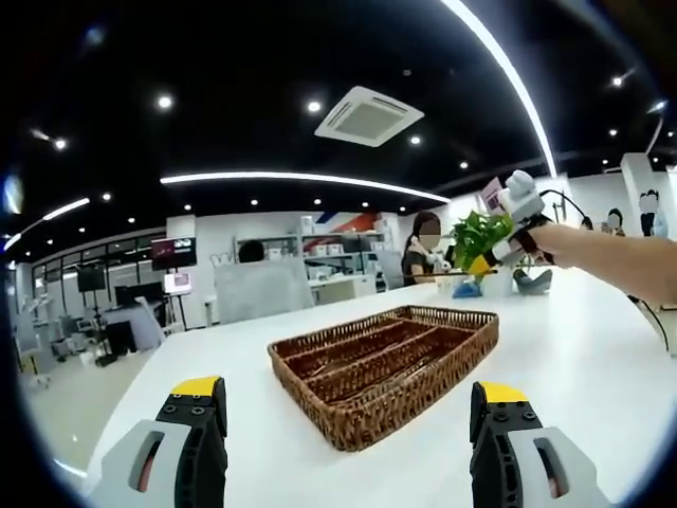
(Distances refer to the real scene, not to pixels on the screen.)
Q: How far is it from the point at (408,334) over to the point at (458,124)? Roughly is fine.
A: They're about 10 feet apart.
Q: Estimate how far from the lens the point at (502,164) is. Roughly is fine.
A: 11 feet.
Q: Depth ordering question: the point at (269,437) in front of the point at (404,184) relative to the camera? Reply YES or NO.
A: YES
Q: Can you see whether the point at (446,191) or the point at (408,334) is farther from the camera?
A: the point at (446,191)
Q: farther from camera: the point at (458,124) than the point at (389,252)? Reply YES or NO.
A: YES
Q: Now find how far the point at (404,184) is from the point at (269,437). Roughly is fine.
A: It's about 16 feet.
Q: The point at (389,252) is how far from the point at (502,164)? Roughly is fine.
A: Estimated: 12 feet.
